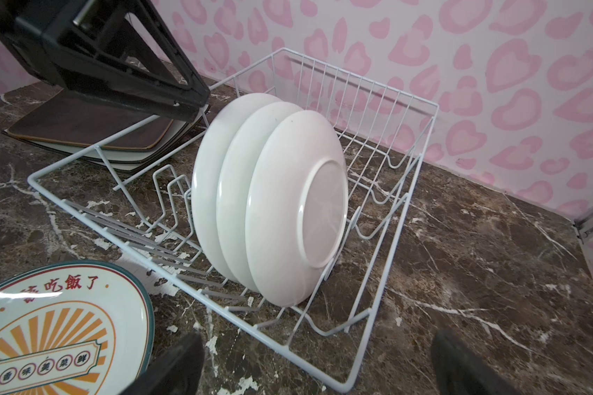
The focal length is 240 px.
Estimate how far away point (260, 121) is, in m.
0.20
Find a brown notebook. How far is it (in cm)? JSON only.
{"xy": [70, 121], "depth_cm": 37.4}
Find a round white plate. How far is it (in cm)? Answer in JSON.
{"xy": [296, 206], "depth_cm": 20.4}
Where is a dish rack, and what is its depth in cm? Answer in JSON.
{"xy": [375, 114], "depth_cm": 52.6}
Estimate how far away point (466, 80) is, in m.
0.43
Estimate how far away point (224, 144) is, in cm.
19.0
